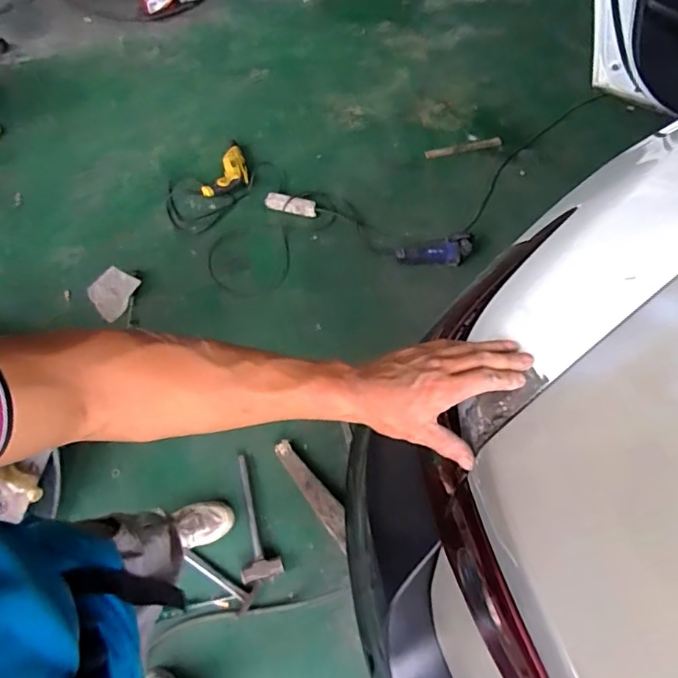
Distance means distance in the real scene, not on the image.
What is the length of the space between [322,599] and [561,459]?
1.004m

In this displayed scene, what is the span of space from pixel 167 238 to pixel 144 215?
0.117 meters

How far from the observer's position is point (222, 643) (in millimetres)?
1235

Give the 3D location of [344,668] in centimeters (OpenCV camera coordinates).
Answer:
(1.3, 78.2, 122.4)

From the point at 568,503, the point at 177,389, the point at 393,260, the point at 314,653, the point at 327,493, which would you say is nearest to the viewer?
the point at 177,389

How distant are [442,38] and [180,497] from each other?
2379 mm

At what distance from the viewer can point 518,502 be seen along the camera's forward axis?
1.488 feet

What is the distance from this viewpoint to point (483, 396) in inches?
19.48

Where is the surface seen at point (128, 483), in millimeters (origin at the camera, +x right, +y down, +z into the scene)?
(-581, 399, 1422)

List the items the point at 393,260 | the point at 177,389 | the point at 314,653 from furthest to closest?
the point at 393,260 → the point at 314,653 → the point at 177,389

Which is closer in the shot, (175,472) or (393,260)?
(175,472)

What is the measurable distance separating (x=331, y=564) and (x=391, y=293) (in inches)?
36.35

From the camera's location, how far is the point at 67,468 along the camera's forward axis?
4.635ft

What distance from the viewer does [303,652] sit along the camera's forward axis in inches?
48.70

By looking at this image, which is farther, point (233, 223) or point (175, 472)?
point (233, 223)

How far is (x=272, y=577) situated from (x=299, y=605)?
4.16 inches

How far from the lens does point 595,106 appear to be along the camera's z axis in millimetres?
2277

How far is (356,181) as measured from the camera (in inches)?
81.51

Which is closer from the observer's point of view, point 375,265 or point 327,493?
point 327,493

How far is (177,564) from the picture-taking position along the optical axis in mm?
823

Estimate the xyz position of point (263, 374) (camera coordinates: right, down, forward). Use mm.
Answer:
(-63, 29, 425)

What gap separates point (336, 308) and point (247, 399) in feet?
4.808

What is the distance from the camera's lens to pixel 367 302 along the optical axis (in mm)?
1854
